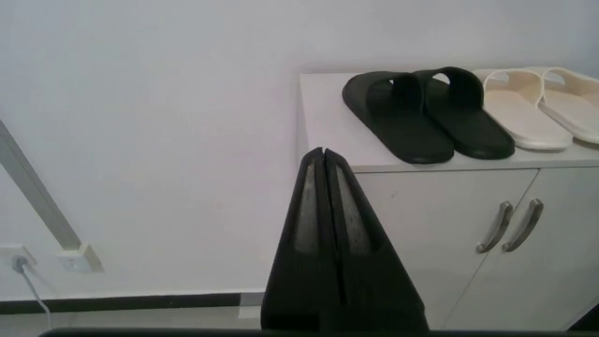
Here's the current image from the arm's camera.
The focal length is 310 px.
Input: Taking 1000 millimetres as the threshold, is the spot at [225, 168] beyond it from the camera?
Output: no
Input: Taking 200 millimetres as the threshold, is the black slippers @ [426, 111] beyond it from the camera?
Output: yes
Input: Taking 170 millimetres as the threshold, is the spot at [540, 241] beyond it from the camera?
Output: yes
